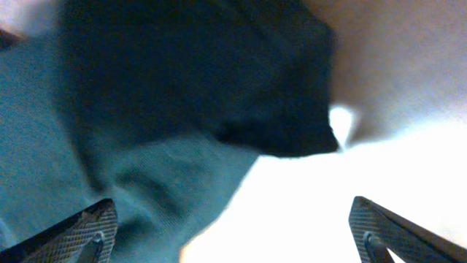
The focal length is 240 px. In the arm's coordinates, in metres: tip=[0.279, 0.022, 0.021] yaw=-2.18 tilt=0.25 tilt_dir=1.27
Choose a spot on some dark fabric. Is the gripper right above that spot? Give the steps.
Dark fabric: at (209, 109)
Spot straight below the gripper: (247, 164)
Error right in the picture ≈ -0.013 m
Error up in the picture ≈ 0.038 m
Picture right, in the arm's axes = (cos(yaw), sin(yaw)) = (cos(-2.18), sin(-2.18)) = (-0.572, -0.820)
Picture up, in the arm's axes = (-sin(yaw), cos(yaw)) = (0.820, -0.572)
Move = error right * picture right + error up * picture up = -0.013 * (-0.572, -0.820) + 0.038 * (0.820, -0.572) = (0.039, -0.011) m
Goal = tip + move = (0.279, 0.022) + (0.039, -0.011) = (0.318, 0.011) m
Distance to move = sqrt(0.039^2 + (-0.011)^2) = 0.041 m
Lined up (within 0.02 m)? 0.041 >= 0.02, so no
